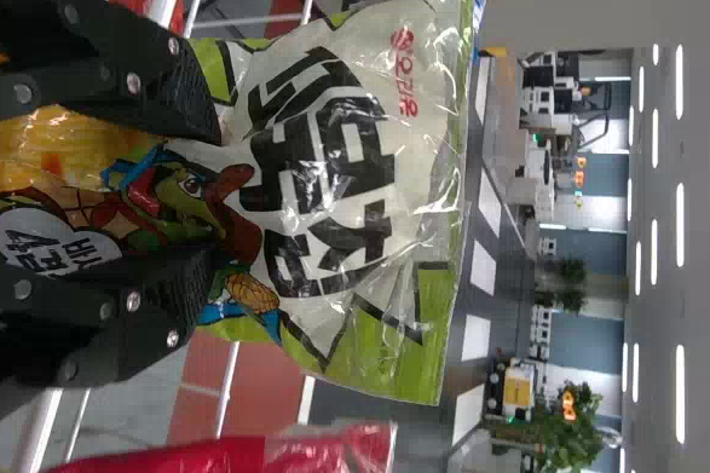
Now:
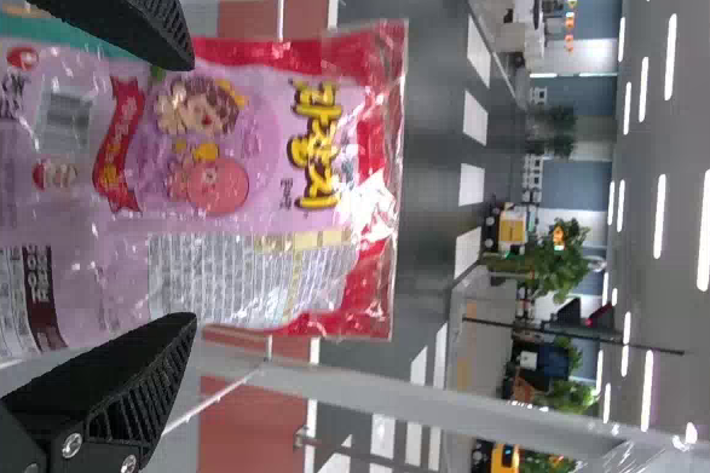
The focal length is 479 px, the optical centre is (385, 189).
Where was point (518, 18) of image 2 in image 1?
[529, 173]
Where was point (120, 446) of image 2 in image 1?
on the gripper
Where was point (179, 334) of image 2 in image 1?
on the gripper
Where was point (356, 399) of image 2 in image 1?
out of view
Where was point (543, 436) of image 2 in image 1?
out of view
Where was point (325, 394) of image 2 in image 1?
out of view
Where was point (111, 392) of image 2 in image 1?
on the gripper
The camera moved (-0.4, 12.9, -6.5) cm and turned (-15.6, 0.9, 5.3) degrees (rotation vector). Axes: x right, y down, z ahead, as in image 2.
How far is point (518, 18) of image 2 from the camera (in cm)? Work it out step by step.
Same point in image 1: (529, 173)
Lens distortion: small
Without the rotation = (529, 173) rotated by (15.6, -0.9, -5.3) degrees = (520, 25)
Disparity in y = 25 - 18 = 7 px, too small to triangulate
Estimated depth: about 685.0 cm
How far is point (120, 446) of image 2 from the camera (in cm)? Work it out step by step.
Same point in image 1: it moves with the camera, so can't triangulate
Estimated depth: about 10.6 cm
